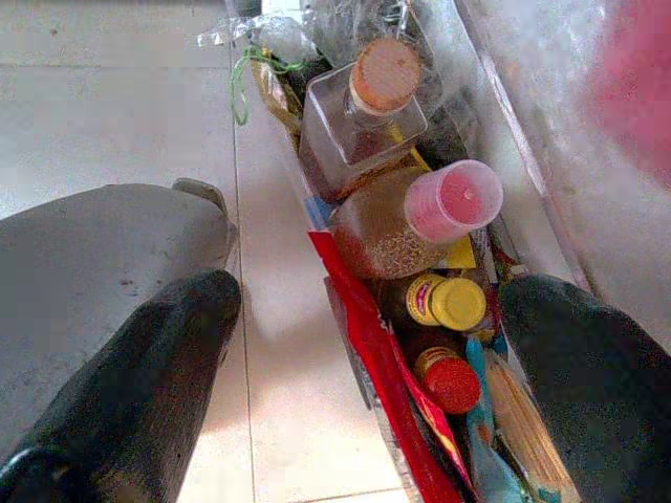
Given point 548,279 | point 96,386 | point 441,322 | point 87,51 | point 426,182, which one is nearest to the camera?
point 96,386

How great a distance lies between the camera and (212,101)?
560 millimetres

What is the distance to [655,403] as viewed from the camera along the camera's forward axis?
61 mm

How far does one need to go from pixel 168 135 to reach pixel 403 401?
1.487 feet

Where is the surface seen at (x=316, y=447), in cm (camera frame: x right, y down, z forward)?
(-2.6, 26.2, 54.7)

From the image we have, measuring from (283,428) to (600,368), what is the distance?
0.533 metres

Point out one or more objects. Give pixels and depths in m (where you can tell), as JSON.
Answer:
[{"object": "yellow-capped jar", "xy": [446, 304], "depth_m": 0.272}, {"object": "pink-capped jar", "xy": [414, 216], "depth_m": 0.233}, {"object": "corked bottle", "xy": [362, 116]}]

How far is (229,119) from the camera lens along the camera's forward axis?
561 millimetres

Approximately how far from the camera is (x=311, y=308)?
561 mm

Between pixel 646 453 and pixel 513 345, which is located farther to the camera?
pixel 513 345

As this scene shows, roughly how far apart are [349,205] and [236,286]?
0.199 metres

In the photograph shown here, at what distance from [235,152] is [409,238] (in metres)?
0.373

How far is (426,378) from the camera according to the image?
0.874ft

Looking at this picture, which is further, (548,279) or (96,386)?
(548,279)

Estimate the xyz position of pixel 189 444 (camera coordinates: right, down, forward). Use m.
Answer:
(-0.027, 0.037, 0.078)

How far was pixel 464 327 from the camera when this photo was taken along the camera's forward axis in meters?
0.271

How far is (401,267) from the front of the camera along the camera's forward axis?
0.278m

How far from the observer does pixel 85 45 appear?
0.544 metres
